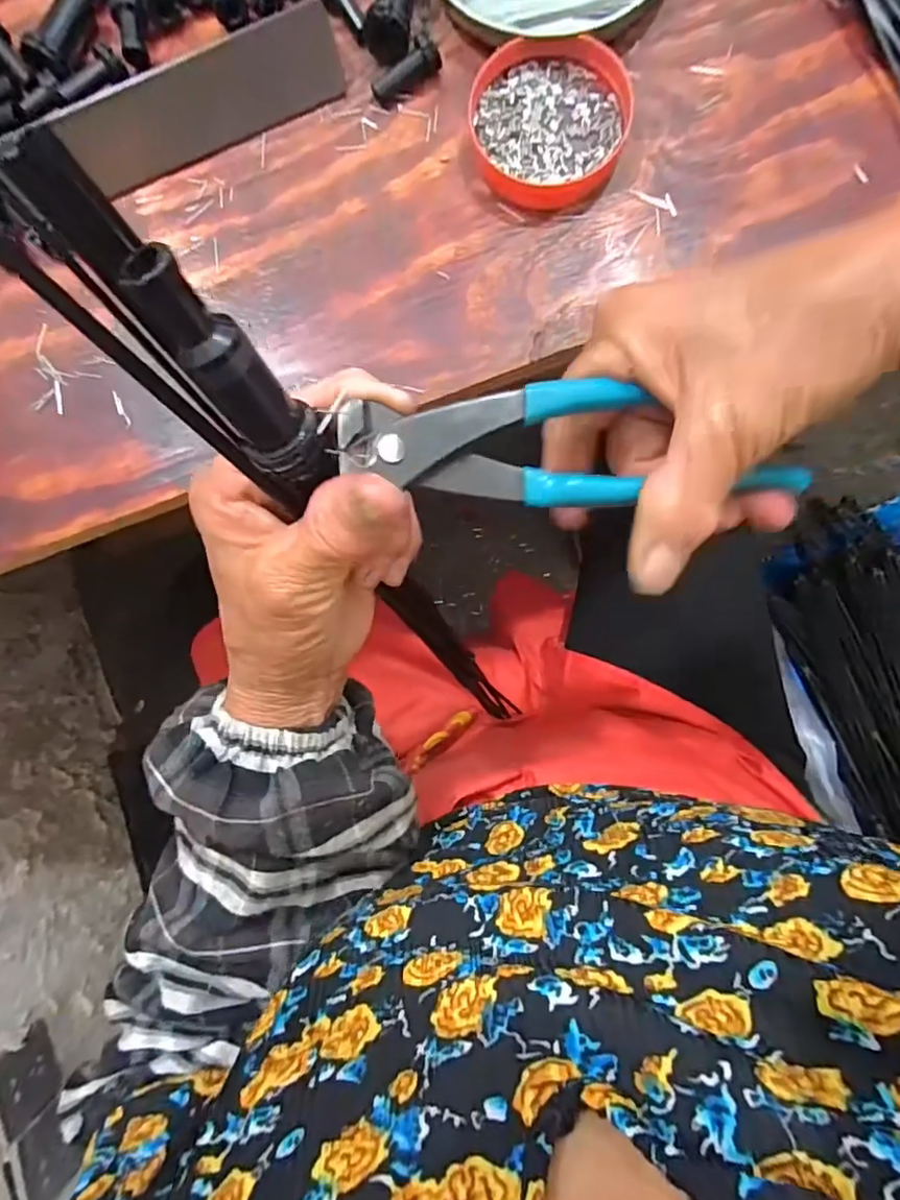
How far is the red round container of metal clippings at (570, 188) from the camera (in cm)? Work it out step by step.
Edges: (553, 38), (553, 213)
Physical size ~ 8.9 cm
Size in pixels = 213 - 38 = 175 px
Focal length ~ 600 px
Depth = focal length * physical size / size in pixels = 600 * 8.9 / 175 = 30.5 cm
